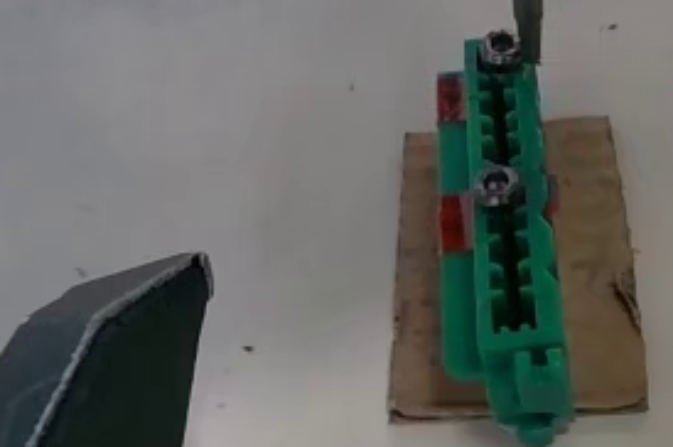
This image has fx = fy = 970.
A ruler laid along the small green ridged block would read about 4.8 cm.
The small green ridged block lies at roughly 9.9 cm from the camera.
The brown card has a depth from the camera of 12.6 cm.
